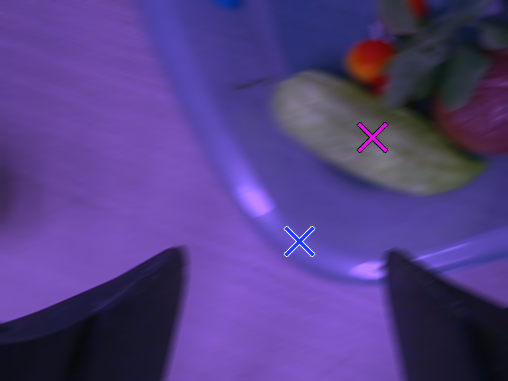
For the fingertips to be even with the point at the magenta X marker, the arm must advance 92 mm.
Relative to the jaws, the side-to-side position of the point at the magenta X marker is 47 mm right.
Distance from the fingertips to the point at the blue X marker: 153 mm.
